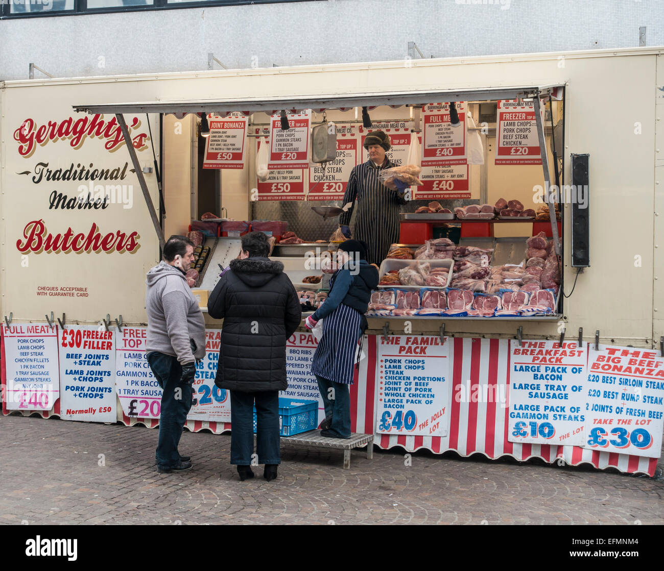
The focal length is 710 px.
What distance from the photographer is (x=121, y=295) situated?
26.5 ft

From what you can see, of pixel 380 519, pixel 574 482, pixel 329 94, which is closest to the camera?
pixel 380 519

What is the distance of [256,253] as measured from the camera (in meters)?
6.05

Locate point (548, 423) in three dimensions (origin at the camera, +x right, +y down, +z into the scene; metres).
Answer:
(2.04, 1.30, 6.70)

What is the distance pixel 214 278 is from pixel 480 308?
3096 mm

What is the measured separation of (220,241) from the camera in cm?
868

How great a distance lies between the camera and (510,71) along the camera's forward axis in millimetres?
6926

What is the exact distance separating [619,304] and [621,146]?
57.6 inches

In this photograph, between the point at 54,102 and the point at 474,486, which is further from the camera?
the point at 54,102

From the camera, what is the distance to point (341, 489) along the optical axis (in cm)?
590

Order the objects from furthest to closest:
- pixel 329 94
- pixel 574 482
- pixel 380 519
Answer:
pixel 329 94, pixel 574 482, pixel 380 519

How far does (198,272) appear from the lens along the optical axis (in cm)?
838

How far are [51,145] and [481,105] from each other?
225 inches

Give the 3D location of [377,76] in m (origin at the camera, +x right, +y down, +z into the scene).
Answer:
(0.47, -2.15, 7.31)

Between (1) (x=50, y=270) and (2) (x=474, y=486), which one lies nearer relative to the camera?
(2) (x=474, y=486)

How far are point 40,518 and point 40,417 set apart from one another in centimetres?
363

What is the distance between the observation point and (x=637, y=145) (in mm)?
6535

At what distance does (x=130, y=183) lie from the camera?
8078mm

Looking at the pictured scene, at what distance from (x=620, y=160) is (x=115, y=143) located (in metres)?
5.39

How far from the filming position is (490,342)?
6.91m

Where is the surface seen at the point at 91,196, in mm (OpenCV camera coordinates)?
(-2764, -1022, 8188)

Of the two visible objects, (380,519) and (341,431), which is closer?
(380,519)
